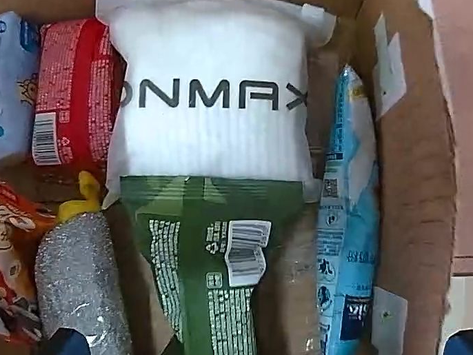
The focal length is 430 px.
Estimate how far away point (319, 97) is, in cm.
20.5
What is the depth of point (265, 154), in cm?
18.6
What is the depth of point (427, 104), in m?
0.143
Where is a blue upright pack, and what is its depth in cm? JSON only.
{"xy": [348, 225], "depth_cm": 19.7}
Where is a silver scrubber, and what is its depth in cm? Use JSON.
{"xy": [85, 294], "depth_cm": 20.1}
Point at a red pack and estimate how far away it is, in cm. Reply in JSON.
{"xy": [72, 98], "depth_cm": 20.9}
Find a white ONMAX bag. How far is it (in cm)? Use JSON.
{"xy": [214, 87], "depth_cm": 17.8}
